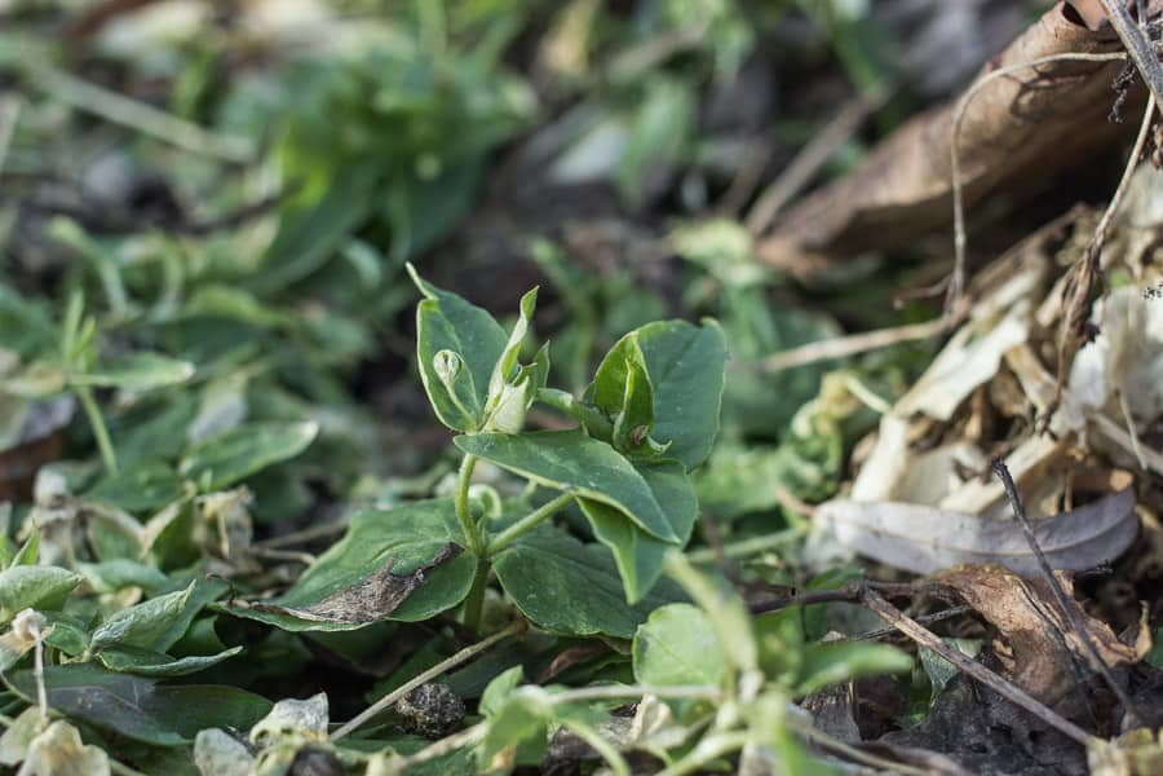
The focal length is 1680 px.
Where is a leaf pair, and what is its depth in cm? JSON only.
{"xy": [447, 577], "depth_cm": 16.5}
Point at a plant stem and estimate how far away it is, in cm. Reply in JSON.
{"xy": [140, 115], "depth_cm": 30.1}
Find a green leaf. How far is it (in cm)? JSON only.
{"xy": [371, 559], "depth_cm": 16.8}
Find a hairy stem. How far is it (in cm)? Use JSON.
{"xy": [427, 677], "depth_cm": 16.6}
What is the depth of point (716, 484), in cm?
21.1
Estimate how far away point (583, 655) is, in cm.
17.0
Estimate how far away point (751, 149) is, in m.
0.276
